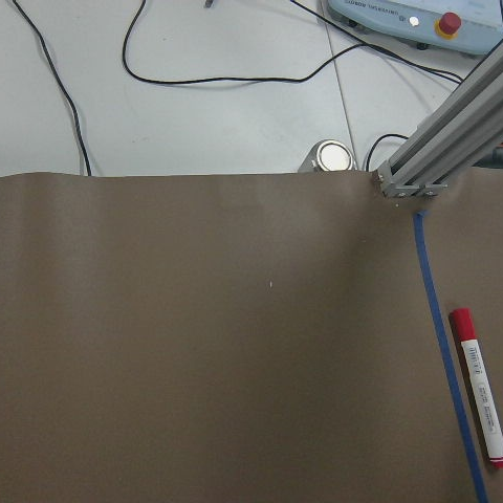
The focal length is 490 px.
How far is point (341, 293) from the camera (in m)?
0.45
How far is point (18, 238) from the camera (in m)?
0.40
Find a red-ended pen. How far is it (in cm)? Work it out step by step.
Position in the image: (460, 316)
Endpoints: (459, 310), (501, 467)
Span in pixels = sqrt((501 - 459)^2 + (467 - 310)^2) = 163 px
Real span: about 14.3 cm
Depth = focal length * real span / span in pixels = 490 * 14.3 / 163 = 43.0 cm
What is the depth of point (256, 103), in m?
0.62
